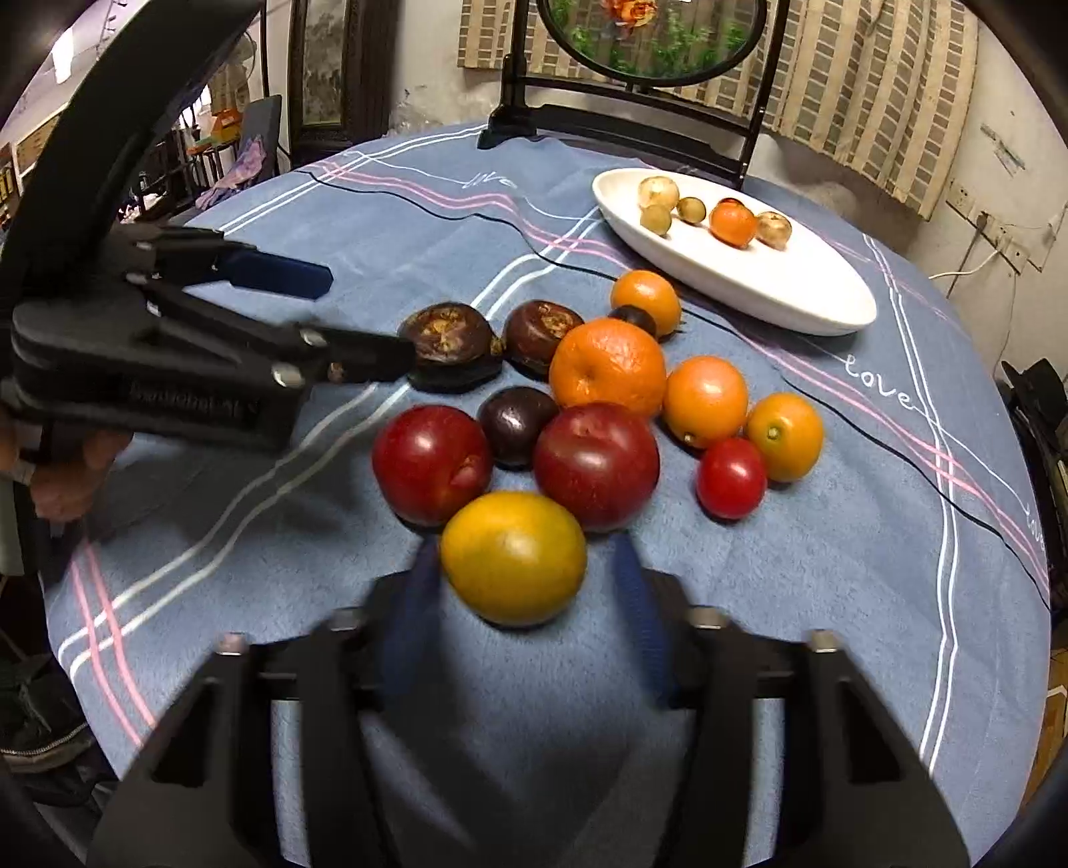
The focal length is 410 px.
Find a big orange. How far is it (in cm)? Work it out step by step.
Pixel: (606, 360)
Opposite edges: (552, 358), (665, 372)
Size in the image = √((665 − 552)² + (372 − 358)²) = 114 px
True size ≈ 4.3 cm
Distance = focal length × true size ÷ size in the image = 410 × 4.3 ÷ 114 = 15.5 cm
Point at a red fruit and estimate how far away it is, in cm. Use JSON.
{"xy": [432, 459], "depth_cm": 11.8}
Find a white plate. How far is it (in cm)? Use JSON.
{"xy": [802, 288], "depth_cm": 27.0}
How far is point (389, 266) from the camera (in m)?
0.235
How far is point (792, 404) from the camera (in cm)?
14.0
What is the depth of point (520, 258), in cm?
23.5
